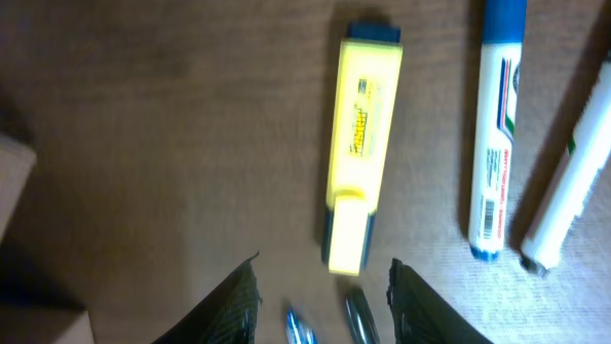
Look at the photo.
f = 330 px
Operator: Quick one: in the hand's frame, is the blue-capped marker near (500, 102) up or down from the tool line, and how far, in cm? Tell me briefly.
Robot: Move 3.5 centimeters up.
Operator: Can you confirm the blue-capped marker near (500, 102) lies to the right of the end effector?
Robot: Yes
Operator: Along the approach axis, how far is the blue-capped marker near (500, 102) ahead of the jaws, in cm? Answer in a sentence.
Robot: Moving straight along its axis, the tool tip reaches the level of the blue-capped marker near (500, 102) after 6.3 centimeters.
